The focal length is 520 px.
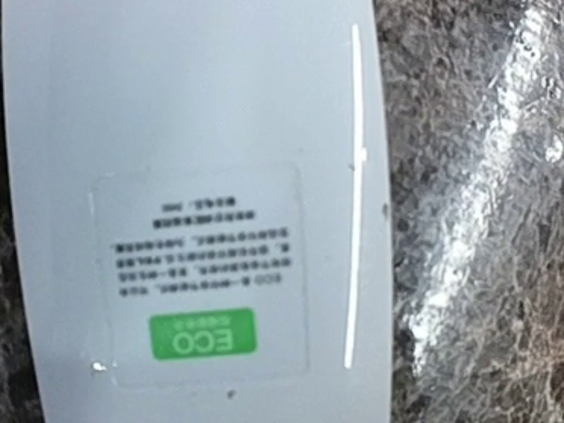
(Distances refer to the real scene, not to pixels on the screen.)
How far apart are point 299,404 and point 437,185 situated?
0.044 meters

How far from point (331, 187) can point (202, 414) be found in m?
0.038

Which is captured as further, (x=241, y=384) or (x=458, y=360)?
(x=458, y=360)

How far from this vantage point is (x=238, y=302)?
2.84 inches

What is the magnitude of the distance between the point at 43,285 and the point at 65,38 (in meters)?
0.036

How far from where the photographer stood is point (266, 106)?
71 mm

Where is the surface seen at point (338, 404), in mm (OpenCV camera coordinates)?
(9, 29, 74)

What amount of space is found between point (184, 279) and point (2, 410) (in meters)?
0.052

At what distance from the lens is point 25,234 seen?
0.070 meters

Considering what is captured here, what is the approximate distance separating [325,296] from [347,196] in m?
0.015

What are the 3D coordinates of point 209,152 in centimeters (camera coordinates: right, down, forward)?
(-1.0, -0.8, 7.1)

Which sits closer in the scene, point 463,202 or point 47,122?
point 47,122

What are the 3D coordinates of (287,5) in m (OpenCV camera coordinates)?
(0.001, -0.029, 0.071)

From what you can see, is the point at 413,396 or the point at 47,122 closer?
the point at 47,122

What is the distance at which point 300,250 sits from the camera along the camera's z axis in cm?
7.3

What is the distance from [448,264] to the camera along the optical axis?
0.299 feet

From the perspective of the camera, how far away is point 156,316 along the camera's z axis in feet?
0.233

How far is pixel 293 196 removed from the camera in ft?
0.240

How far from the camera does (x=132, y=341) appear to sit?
0.071m

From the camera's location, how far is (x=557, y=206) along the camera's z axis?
0.092m
